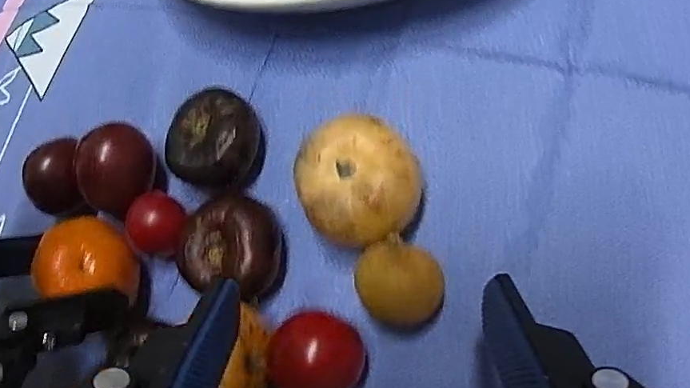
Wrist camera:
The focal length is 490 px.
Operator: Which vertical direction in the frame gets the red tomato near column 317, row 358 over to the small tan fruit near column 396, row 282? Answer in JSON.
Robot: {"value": "up"}
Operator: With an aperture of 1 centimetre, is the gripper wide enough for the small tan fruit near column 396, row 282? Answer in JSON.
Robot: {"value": false}
